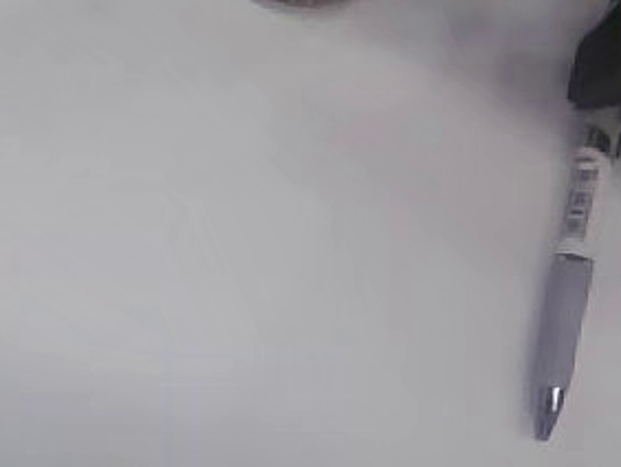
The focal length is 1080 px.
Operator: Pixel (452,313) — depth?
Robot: roughly 30.8 cm
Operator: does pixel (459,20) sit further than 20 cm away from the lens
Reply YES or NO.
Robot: YES
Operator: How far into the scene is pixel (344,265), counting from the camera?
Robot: roughly 30.4 cm
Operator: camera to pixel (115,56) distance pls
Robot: roughly 30.0 cm
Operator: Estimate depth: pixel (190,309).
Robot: roughly 29.4 cm
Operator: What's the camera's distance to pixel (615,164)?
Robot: roughly 32.4 cm
